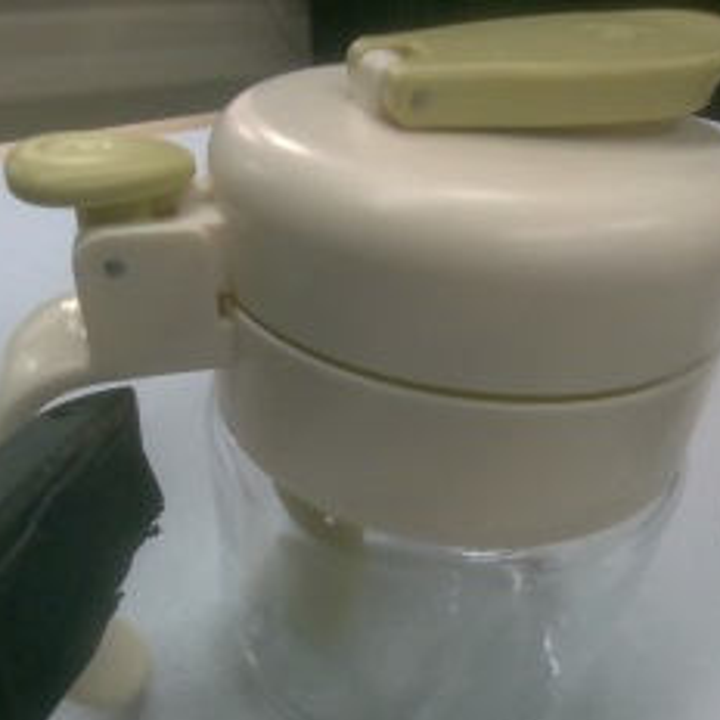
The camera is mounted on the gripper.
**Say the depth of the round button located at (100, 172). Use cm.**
7.7 cm.

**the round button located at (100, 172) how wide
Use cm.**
1.1 cm.

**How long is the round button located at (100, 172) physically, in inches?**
0.8 in.

